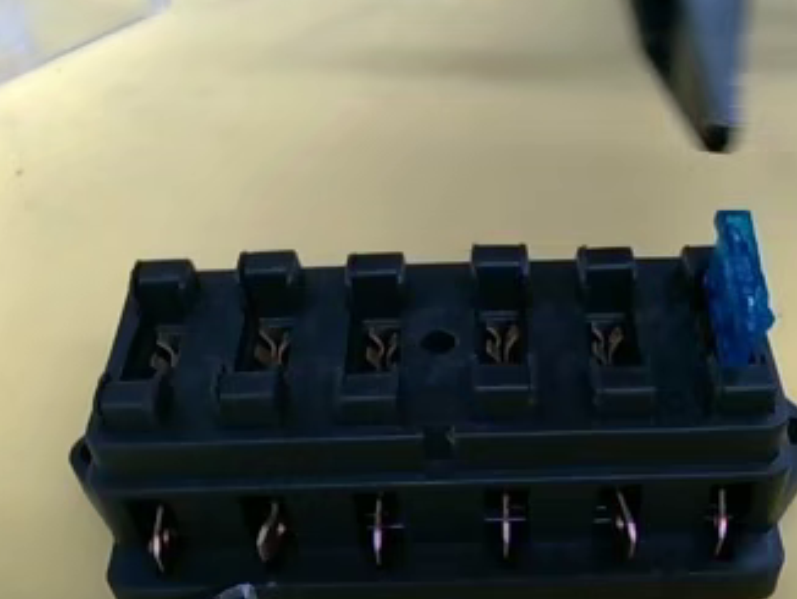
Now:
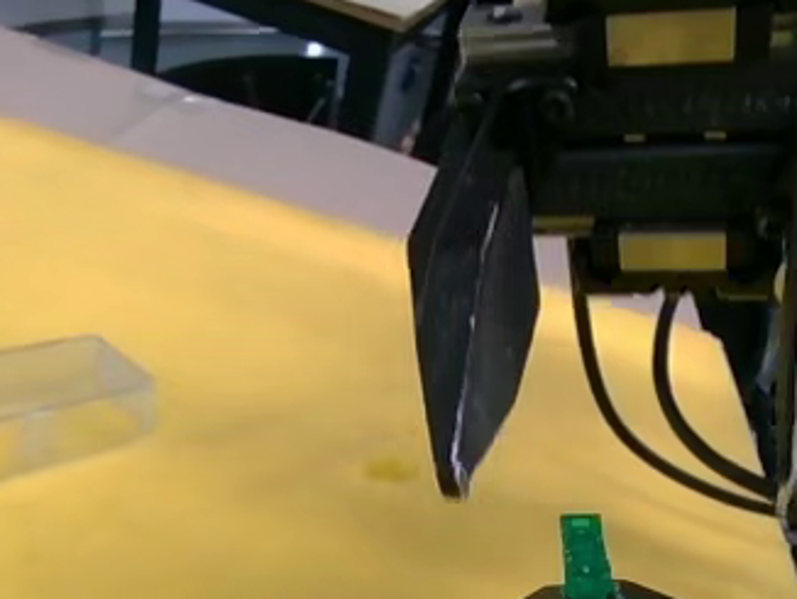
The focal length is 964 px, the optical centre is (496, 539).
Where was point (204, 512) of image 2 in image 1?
[242, 79]
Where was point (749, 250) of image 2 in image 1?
out of view
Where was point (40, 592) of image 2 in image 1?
[31, 211]
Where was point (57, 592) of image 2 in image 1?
[53, 207]
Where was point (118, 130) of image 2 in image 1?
out of view
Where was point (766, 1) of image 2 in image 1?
out of view
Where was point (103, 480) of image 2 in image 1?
[110, 68]
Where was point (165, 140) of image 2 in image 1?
out of view
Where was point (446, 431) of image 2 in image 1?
moved
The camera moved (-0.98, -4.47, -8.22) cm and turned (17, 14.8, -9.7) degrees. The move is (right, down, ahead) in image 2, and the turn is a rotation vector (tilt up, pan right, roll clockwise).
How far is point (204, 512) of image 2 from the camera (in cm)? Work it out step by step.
Match in image 1: (242, 79)
Lens distortion: small
With the camera's turn undone = (242, 79) rotated by (-17, -14.8, 9.7) degrees = (52, 313)
Shift in y = 313 − 512 = -199 px
Pixels from centre = 313 − 539 = -226 px
Depth = (focal length × move down − pixels from centre × move ahead) / shift = (964 × (-4.47) − (-226) × (-8.22)) / (-199) = (-4309.08 − 1857.72) / (-199) = -6166.8 / (-199) = 31.0 cm
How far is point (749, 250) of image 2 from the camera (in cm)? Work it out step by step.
Match in image 1: out of view, so can't triangulate
Estimated depth ≈ 17.0 cm
